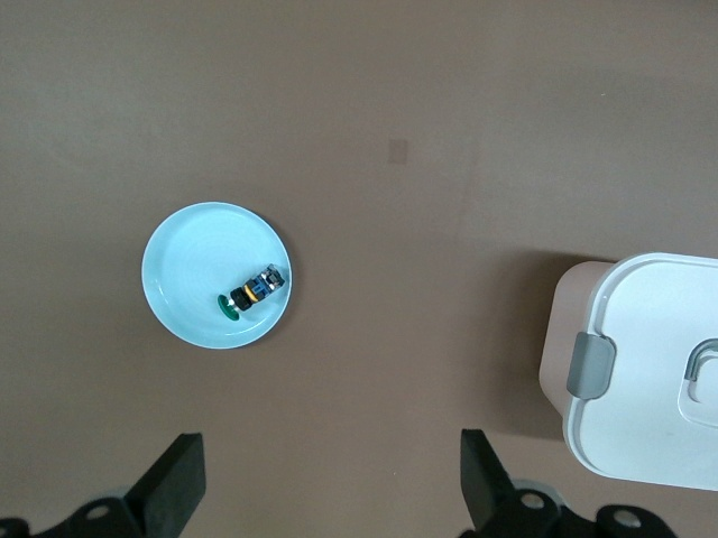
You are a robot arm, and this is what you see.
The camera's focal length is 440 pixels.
<question>Please determine how far apart the spot at pixel [470, 232] and the spot at pixel [519, 351] are. Use centimetres.</question>
<answer>17.4 centimeters</answer>
<question>Is the camera more than 100 centimeters away from the spot at pixel [519, 351]?</question>
<answer>no</answer>
<question>what is distance of the spot at pixel [614, 183] to the camera
Use centimetres.</question>
<answer>54.6 centimeters</answer>
<question>Based on this photo, what's the distance between the spot at pixel [196, 470] and the spot at pixel [408, 142] (centimetres)?</question>
<answer>46.4 centimeters</answer>
<question>Can you tell how far the spot at pixel [196, 470] is from the camera (centimetres)?</question>
<answer>14.5 centimeters</answer>
<question>Estimate the true distance between the spot at pixel [679, 63] and the spot at pixel [614, 183]. Use centimetres.</question>
<answer>15.9 centimeters</answer>
<question>For this image, determine the depth of the spot at pixel [408, 142]. Use centimetres.</question>
<answer>53.3 centimeters</answer>
<question>Where along the depth axis is the spot at pixel [679, 63], counting from the camera (centimetres)?</question>
<answer>52.6 centimeters</answer>
